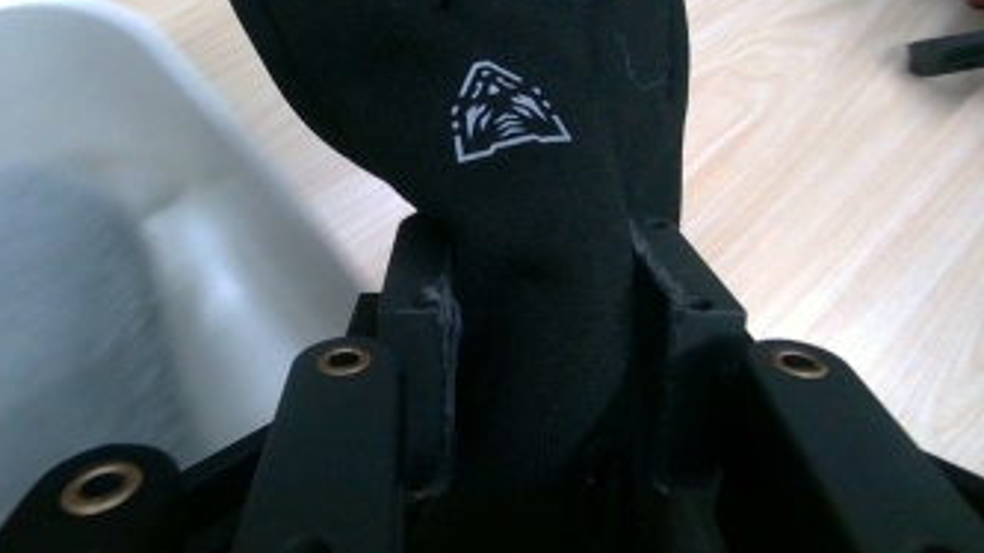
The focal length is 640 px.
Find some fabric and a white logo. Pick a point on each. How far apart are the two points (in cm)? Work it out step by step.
Fabric: at (530, 309), depth ≈ 8.5 cm
White logo: at (509, 113), depth ≈ 8.8 cm
Gap across the image ≈ 2.6 cm
Depth gap = 8.8 − 8.5 = 0.3 cm
Straight-line distance = √(gap across the image² + depth gap²) = √(2.6² + 0.3²) = 2.6 cm
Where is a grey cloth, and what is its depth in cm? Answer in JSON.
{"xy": [10, 320], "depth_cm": 22.8}
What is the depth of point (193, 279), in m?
0.25
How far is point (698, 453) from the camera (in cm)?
8.2
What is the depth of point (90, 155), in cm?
23.8
